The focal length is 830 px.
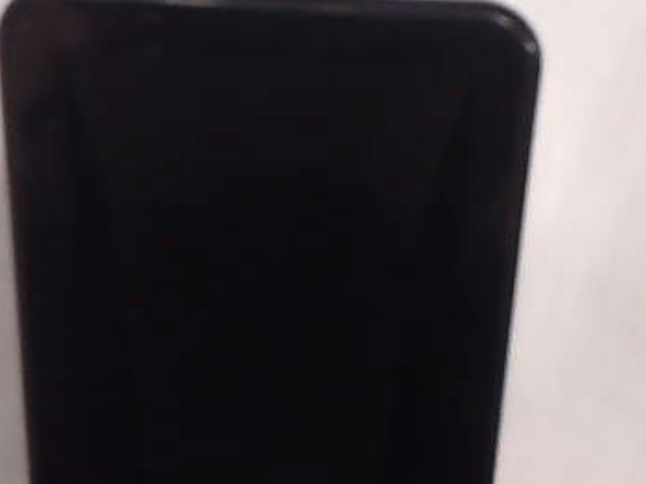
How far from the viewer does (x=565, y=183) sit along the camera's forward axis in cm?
17.0

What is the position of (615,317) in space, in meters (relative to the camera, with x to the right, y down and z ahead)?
(0.062, 0.016, 0.178)

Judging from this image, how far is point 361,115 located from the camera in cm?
8.3

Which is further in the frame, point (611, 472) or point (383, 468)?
point (611, 472)

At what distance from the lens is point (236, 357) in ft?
0.294

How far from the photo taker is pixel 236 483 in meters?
0.094

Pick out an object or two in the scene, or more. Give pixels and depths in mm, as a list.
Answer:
- black eraser [269, 311]: 88 mm

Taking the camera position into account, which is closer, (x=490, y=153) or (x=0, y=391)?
(x=490, y=153)

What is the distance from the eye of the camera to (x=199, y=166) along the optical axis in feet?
0.272

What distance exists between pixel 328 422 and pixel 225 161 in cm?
3.1

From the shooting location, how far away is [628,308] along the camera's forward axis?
0.587 ft

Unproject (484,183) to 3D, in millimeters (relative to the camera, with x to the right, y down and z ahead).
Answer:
(17, -6, 87)

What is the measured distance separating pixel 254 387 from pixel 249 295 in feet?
0.035

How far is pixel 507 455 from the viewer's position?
17.6 centimetres

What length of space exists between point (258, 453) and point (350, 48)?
1.77 inches

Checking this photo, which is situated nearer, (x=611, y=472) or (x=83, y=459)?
(x=83, y=459)

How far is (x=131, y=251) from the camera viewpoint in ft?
0.278

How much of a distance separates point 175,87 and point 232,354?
2.9 cm
